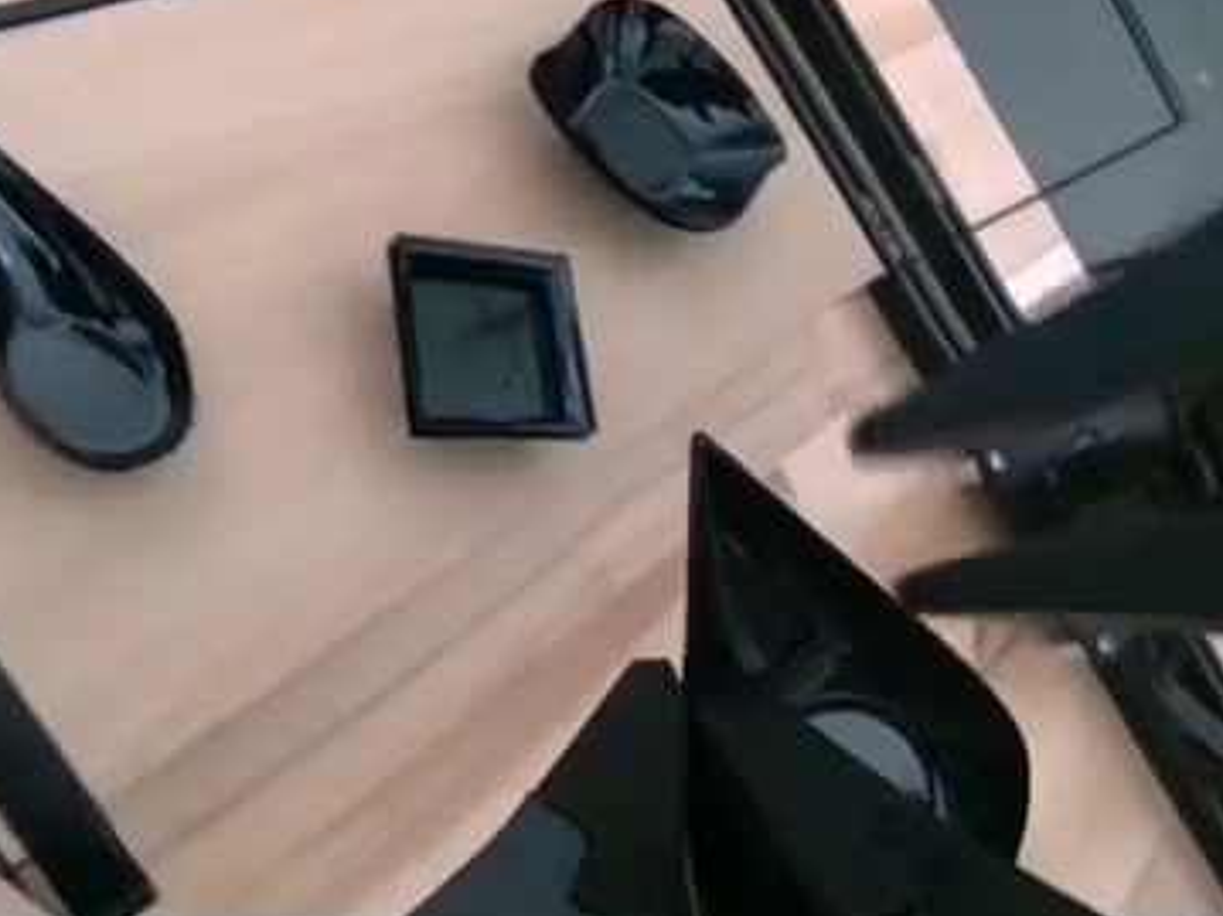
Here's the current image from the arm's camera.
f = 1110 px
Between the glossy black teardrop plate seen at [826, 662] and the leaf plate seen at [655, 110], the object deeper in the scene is the leaf plate.
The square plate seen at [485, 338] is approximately 58 millimetres in width.
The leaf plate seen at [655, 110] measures 90 millimetres across.
